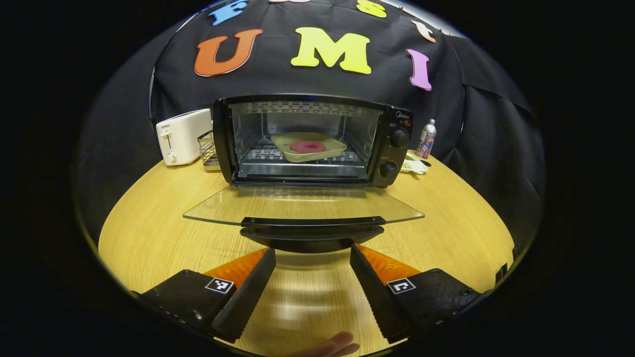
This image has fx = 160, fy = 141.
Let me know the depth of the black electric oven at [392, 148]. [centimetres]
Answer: 23.7 cm
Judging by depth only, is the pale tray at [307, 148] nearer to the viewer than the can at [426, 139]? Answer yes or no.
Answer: Yes
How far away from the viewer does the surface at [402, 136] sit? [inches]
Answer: 8.5 in
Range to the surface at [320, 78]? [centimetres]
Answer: 46.3 cm
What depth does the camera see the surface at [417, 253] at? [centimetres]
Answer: 17.5 cm
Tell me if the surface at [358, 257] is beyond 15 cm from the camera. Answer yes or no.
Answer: No
